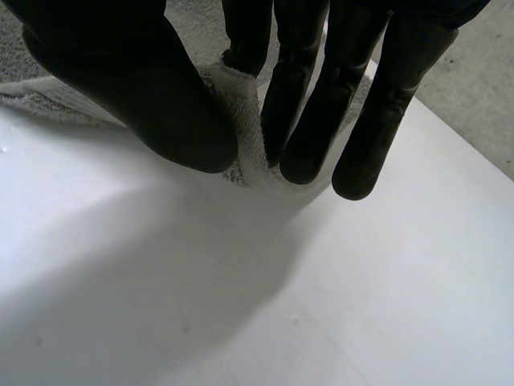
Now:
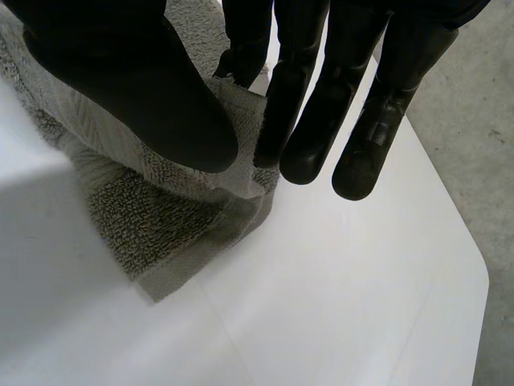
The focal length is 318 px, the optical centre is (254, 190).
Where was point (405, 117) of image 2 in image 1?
[461, 138]
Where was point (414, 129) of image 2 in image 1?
[474, 148]
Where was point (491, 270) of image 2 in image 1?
out of view
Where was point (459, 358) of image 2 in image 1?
out of view
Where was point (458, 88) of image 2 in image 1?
[513, 95]
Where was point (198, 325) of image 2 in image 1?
out of view
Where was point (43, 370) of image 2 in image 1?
out of view
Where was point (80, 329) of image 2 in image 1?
out of view
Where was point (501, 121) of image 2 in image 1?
out of view
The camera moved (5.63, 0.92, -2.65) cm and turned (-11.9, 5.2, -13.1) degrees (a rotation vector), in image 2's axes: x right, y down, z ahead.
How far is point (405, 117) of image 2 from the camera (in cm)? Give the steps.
Match in image 1: (461, 138)
Lens distortion: small
With the camera's turn undone = (461, 138) rotated by (11.9, -5.2, 13.1) degrees = (443, 118)
Disparity in x = 443 − 405 = 38 px
Pixels from centre = 443 − 254 = 189 px
Depth = (focal length × move right − pixels from centre × move ahead) / disparity = (318 × 5.63 − 189 × (-2.65)) / 38 = (1790.34 − (-500.85)) / 38 = 2291.19 / 38 = 60.3 cm
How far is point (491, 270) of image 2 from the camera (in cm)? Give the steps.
Match in image 1: out of view, so can't triangulate
Depth ≈ 59.6 cm
